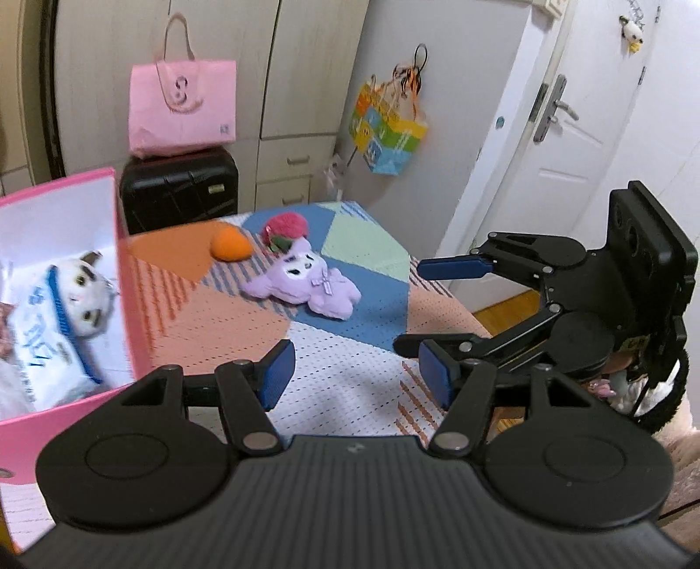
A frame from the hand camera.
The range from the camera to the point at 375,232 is 512 millimeters.
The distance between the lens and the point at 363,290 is 402 millimeters.
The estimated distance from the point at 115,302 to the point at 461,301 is 1203 millimeters.
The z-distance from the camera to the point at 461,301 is 1261 millimeters.
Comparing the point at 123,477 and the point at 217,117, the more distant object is the point at 217,117.
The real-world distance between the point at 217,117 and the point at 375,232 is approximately 636 millimeters.
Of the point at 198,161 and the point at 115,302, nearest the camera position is the point at 115,302.
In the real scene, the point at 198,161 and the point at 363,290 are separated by 713 millimeters, point to point.
